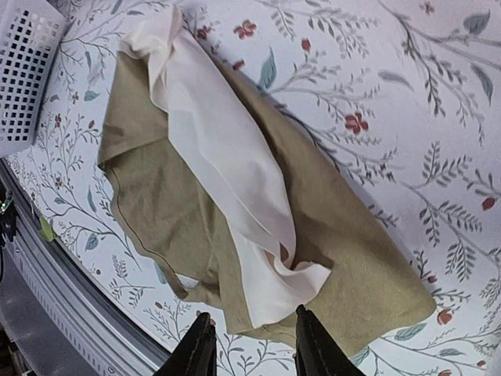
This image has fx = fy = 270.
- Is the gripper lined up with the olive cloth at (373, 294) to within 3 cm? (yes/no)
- No
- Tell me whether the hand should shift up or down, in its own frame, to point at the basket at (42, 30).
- It's up.
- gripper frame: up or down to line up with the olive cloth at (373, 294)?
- Move the gripper down.
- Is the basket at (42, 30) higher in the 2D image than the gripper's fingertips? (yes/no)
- Yes.
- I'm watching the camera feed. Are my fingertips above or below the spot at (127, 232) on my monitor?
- In the image, the fingertips are below the spot at (127, 232).
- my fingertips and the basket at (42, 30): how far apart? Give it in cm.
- It's 38.5 cm.
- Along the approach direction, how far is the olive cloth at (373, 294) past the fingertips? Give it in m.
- The olive cloth at (373, 294): 0.041 m.
